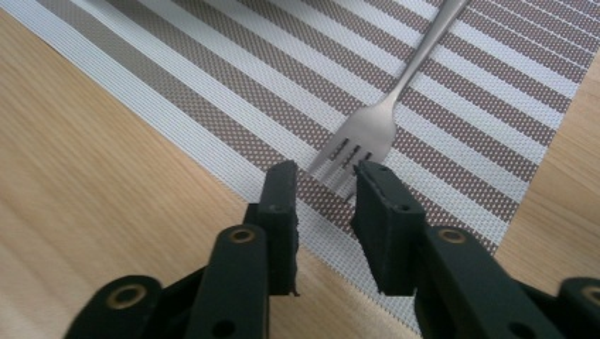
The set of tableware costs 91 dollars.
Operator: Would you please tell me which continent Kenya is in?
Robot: Africa
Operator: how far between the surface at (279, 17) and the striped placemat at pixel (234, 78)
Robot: 4.5 cm.
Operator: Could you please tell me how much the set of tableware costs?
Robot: 91 dollars
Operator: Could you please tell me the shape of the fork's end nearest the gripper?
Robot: Pronged, with narrow tines
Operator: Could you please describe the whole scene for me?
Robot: A metal fork rests on a mat with light and brownish-grey stripes, which lies on a light wood-look surface. The two dark jaws of a gripper reach in from the bottom of the view, close to the fork.
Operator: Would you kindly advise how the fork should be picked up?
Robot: Gently, by its handle
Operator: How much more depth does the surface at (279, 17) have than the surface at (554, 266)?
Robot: 4.0 cm.
